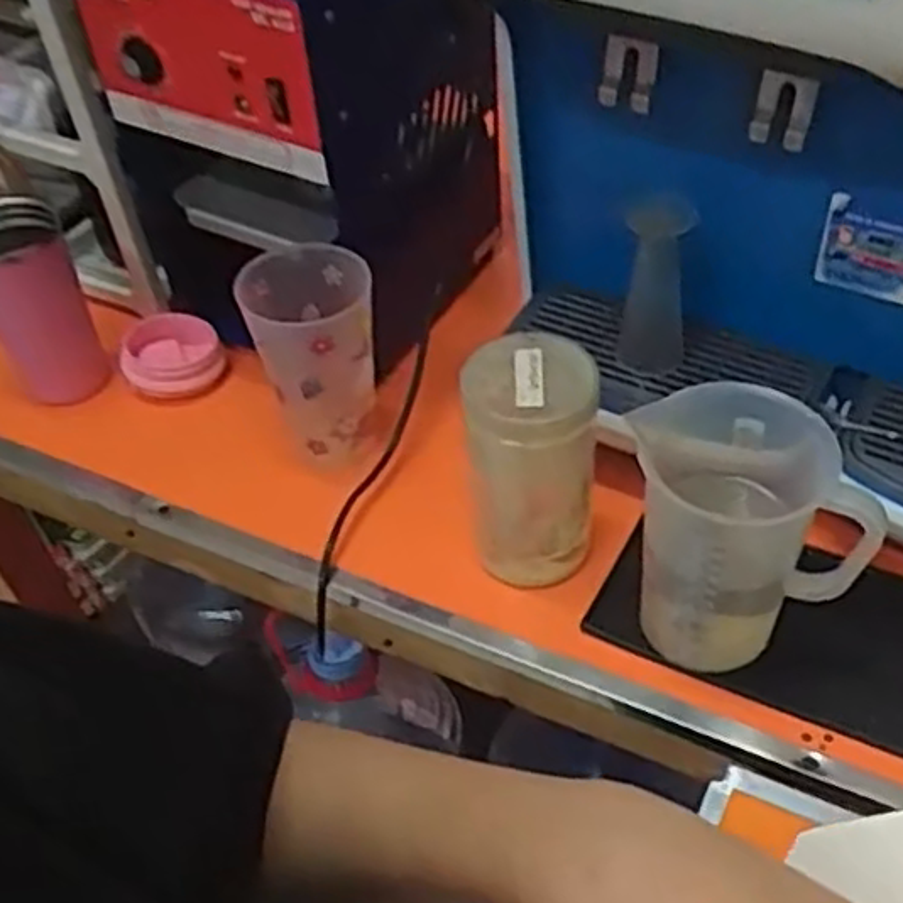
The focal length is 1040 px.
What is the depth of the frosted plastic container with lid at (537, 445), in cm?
72.4
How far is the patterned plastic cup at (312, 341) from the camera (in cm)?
79.8
